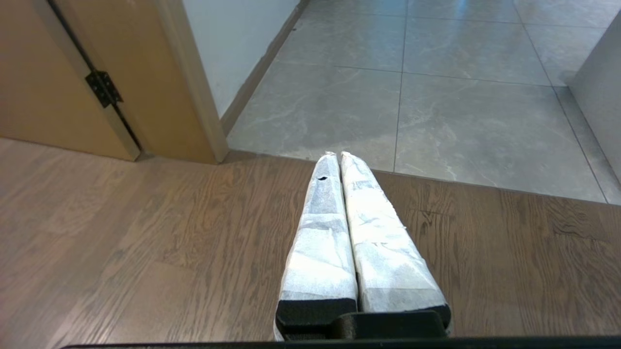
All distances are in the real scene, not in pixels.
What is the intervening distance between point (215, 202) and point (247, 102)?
0.527 metres

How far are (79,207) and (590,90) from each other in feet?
6.058

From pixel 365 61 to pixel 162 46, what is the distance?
100.4 cm

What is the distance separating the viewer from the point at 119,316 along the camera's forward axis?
76.9cm

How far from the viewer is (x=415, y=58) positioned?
150.5 cm

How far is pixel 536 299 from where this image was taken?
0.749 meters

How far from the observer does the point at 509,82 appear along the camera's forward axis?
1.345 meters

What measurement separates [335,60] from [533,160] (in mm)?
939

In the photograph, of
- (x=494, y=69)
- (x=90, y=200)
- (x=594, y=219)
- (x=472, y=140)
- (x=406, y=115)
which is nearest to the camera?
(x=594, y=219)

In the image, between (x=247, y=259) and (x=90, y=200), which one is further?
(x=90, y=200)

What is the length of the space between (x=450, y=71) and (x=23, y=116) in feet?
5.502

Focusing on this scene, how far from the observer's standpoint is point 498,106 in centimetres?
123.5

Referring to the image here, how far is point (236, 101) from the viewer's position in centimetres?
124.2

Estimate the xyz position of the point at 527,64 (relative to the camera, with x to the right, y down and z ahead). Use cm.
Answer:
(100.7, -54.2, 143.8)

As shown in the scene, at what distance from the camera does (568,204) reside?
0.921 m

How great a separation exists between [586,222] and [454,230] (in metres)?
0.376

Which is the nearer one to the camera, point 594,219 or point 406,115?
point 594,219

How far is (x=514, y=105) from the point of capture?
123.6 centimetres

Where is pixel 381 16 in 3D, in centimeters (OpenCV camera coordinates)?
(42.2, -98.1, 185.1)

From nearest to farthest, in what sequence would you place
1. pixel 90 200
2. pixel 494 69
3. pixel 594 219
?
pixel 594 219
pixel 90 200
pixel 494 69

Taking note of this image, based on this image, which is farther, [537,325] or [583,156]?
[583,156]

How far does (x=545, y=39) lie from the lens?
1587 millimetres

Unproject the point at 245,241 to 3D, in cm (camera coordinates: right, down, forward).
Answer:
(-18.1, 16.9, 89.1)
